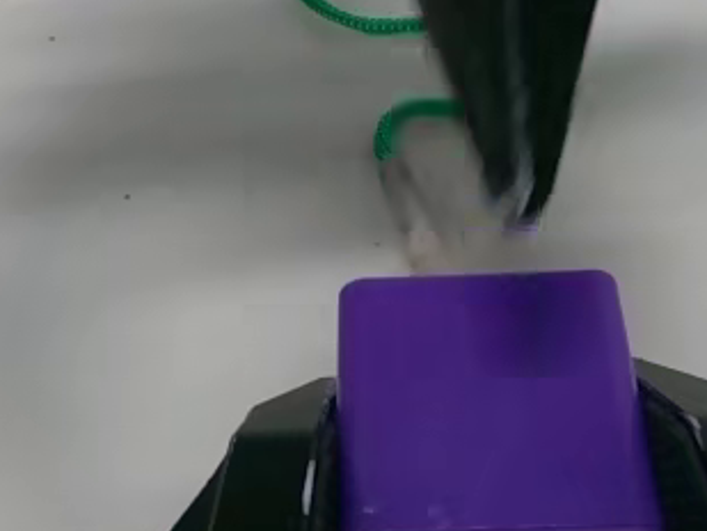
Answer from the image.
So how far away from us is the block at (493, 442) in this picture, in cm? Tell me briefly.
The estimated depth of the block at (493, 442) from the camera is 7.9 centimetres.

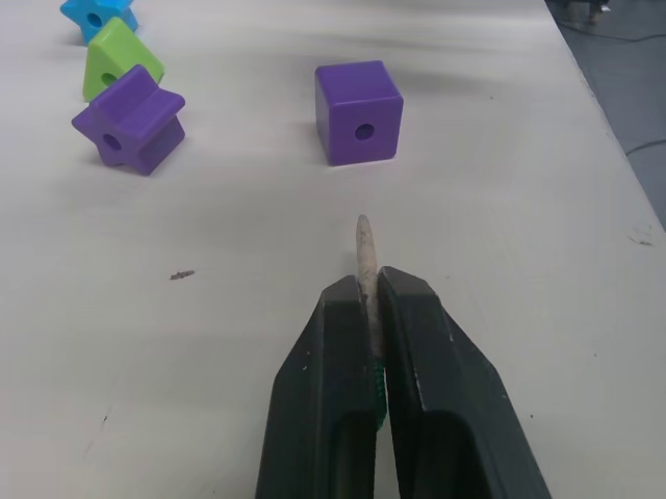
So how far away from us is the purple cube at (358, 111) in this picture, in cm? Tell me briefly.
The estimated depth of the purple cube at (358, 111) from the camera is 15.0 centimetres.

